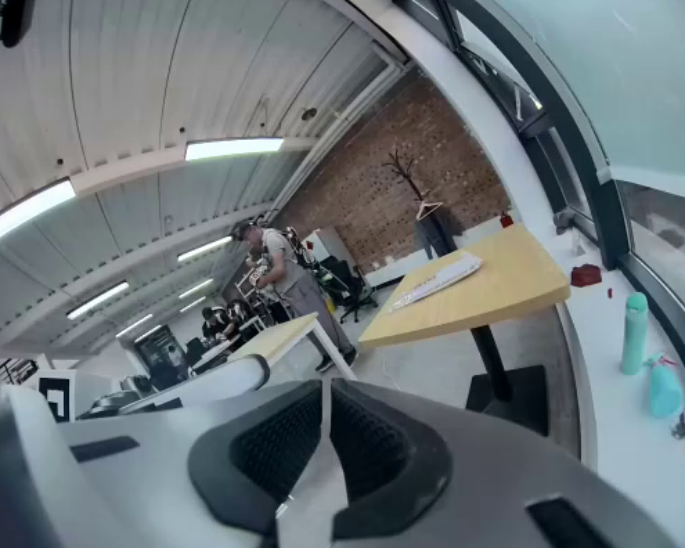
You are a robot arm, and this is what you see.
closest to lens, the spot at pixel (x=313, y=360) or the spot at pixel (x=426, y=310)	the spot at pixel (x=426, y=310)
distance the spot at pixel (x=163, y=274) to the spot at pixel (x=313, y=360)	4.2 metres
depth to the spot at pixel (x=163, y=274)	3.9 metres
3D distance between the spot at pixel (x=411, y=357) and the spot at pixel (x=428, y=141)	2.6 metres
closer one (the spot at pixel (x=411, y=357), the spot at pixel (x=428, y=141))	the spot at pixel (x=411, y=357)
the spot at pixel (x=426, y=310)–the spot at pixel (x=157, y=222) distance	3.6 metres
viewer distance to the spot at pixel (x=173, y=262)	3.8 metres
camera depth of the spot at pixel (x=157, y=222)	2.4 metres
